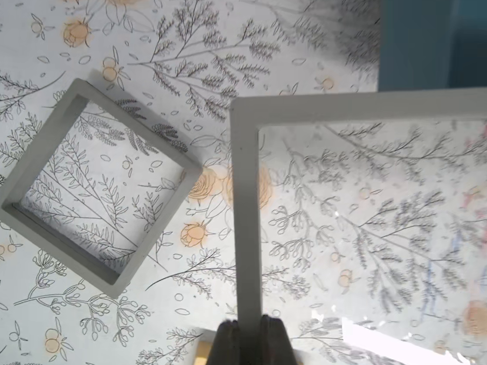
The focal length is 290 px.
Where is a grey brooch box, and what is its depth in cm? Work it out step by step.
Pixel: (10, 209)
Edges: (50, 254), (141, 123)
Size in the image = √((141 − 50)² + (254 − 123)²) = 160 px
Actual size ≈ 11.0 cm
Depth = focal length × actual size / size in the image = 290 × 11.0 / 160 = 19.9 cm
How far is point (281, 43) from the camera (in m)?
0.235
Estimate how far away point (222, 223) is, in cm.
23.4
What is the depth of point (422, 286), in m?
0.241
